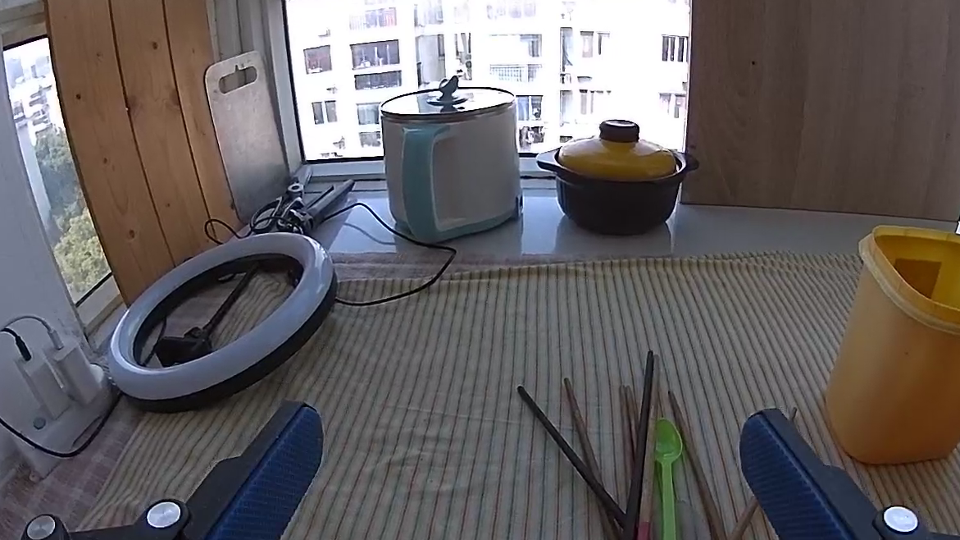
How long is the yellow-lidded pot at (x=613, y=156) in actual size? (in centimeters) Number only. 13.5
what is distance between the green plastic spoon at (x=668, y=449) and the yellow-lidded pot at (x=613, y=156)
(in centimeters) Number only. 36.1
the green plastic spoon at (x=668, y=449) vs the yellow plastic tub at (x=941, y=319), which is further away green plastic spoon
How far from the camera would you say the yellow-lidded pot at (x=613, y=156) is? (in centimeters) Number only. 57.2
